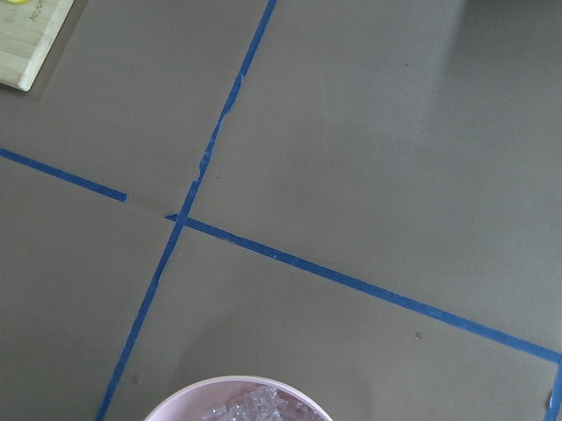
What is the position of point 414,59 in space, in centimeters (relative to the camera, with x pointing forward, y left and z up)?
(44.5, -14.5, 16.5)

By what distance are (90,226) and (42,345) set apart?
140mm

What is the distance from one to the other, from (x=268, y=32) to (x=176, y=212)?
237 mm

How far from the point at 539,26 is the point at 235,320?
0.449 meters

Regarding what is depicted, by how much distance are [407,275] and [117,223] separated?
0.321 metres

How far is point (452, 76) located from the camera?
1.428ft

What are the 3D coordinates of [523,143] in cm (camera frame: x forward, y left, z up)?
(41.2, -24.6, 6.7)

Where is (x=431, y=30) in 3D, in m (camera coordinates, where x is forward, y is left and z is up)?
(0.448, -0.165, 0.198)

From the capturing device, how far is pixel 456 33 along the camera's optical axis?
17.45 inches

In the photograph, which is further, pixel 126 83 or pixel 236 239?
pixel 126 83

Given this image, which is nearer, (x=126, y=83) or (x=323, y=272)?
(x=323, y=272)

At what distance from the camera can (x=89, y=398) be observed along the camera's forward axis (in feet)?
1.410

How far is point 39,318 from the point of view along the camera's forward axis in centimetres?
45.4

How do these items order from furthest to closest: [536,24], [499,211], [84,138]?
[84,138]
[536,24]
[499,211]

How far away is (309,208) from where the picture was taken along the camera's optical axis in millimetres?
432

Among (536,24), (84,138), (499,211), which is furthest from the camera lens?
(84,138)

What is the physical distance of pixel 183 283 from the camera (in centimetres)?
43.7

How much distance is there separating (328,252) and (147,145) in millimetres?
243

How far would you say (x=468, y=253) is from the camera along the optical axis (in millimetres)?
401

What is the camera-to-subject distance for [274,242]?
0.431m

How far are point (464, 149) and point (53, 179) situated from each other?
46.6cm

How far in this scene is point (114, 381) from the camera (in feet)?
1.409

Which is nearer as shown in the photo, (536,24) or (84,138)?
(536,24)
